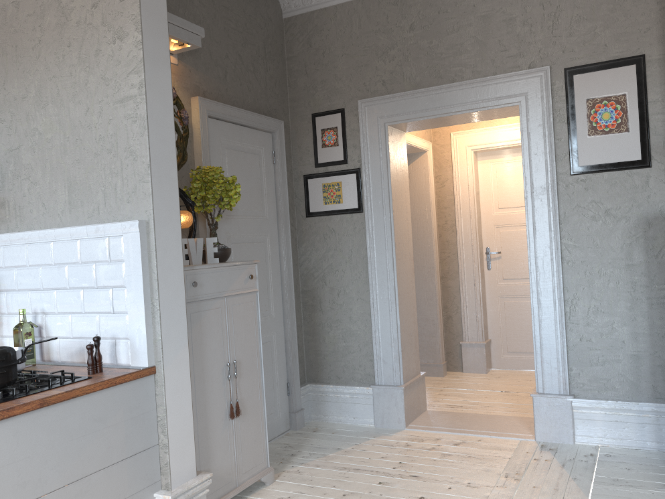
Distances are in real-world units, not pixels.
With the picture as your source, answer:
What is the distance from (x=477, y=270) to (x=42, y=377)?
13.9ft

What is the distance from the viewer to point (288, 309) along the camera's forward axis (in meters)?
4.40

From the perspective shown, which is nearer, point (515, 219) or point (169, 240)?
point (169, 240)

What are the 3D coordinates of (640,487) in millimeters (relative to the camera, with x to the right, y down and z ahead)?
(1592, 1232, 3012)

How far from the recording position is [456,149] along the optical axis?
19.2 ft

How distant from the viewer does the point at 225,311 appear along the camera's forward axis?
3.18 m

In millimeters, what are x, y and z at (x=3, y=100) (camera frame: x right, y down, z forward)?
(-1718, -776, 3160)

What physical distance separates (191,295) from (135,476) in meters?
0.85

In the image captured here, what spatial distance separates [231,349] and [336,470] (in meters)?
1.03

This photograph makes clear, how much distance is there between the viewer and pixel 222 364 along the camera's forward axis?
10.3 feet

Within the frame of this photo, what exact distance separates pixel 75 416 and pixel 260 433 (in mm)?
1272

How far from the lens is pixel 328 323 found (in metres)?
4.55

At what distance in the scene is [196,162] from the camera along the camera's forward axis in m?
3.65

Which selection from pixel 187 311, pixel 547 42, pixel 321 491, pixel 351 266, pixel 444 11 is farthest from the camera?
pixel 351 266

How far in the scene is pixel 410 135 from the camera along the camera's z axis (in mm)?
5292

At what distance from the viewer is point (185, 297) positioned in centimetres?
285

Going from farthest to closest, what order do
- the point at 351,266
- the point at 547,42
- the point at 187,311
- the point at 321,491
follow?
the point at 351,266, the point at 547,42, the point at 321,491, the point at 187,311

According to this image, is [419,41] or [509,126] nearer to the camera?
[419,41]

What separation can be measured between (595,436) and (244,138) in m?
2.99

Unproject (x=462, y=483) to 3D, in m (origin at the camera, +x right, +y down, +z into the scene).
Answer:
(0.72, 1.29, 3.24)

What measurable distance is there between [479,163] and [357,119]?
202 centimetres

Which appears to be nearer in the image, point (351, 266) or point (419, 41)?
point (419, 41)

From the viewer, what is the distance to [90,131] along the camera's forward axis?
113 inches
